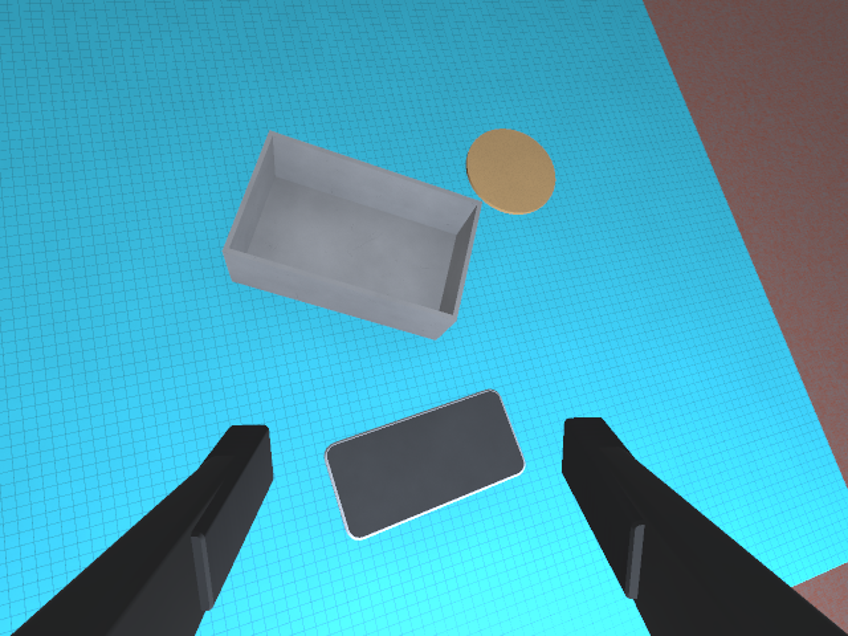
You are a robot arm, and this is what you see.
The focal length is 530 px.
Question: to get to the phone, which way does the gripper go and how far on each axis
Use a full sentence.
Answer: Head 0.2 inches to the right, 6.2 inches down and 10.8 inches forward.

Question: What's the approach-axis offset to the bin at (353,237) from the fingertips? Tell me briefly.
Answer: 14.4 inches from the fingertips.

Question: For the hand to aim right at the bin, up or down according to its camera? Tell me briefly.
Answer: It's up.

